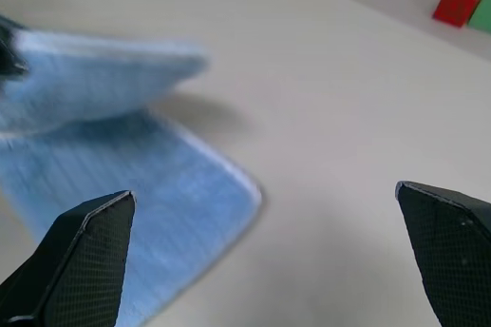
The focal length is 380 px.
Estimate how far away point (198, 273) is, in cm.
21.7
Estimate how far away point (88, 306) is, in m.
0.070
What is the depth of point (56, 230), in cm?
7.2
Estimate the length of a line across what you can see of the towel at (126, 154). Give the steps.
True size ≈ 15.3 cm
Edges: (27, 30), (213, 262)
Apparent size = √((213 - 27)² + (262 - 30)²) = 297 px
